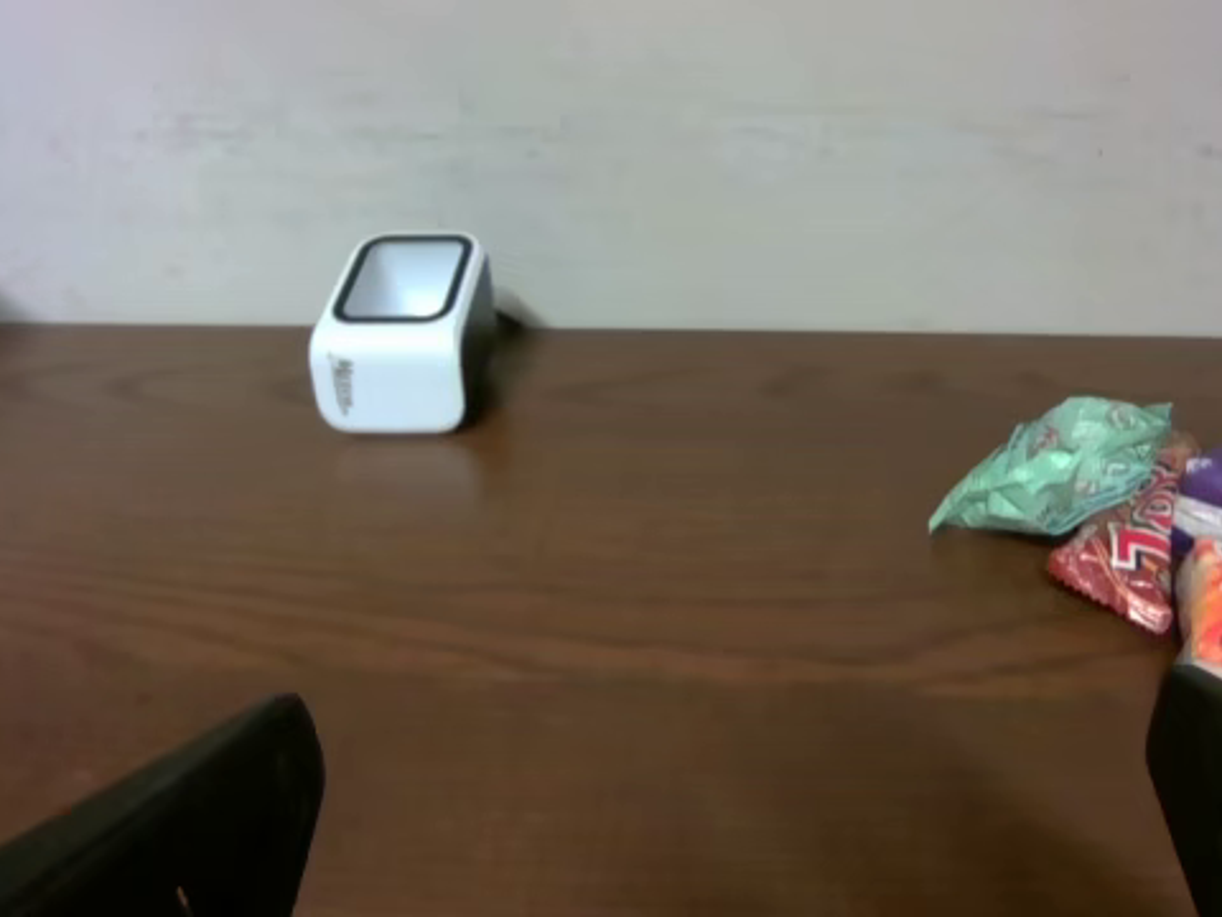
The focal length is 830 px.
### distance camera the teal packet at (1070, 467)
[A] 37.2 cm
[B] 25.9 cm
[A]

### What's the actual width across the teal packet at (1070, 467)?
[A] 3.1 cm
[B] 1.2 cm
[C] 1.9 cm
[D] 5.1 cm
[D]

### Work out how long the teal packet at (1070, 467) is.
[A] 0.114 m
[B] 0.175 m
[A]

